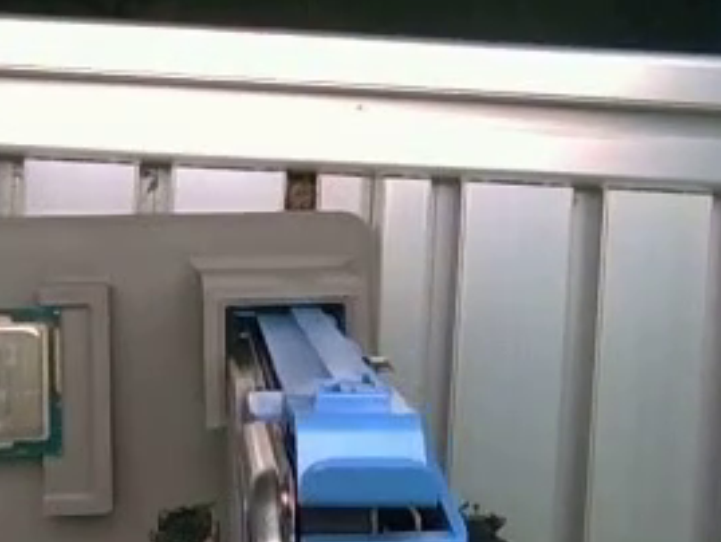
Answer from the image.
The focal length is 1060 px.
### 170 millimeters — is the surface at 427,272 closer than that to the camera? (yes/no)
no

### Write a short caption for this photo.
A blue plastic part and a green-edged chip sit in a grey holder on a ribbed metal surface.

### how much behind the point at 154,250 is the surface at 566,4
847 millimeters

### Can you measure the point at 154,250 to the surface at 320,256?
44 millimeters

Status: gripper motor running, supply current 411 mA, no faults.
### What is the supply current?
411 mA

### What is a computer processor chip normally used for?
It carries out the instructions of a computer's programs.

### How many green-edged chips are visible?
There is one, partly cut off at the left edge.

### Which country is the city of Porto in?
Portugal

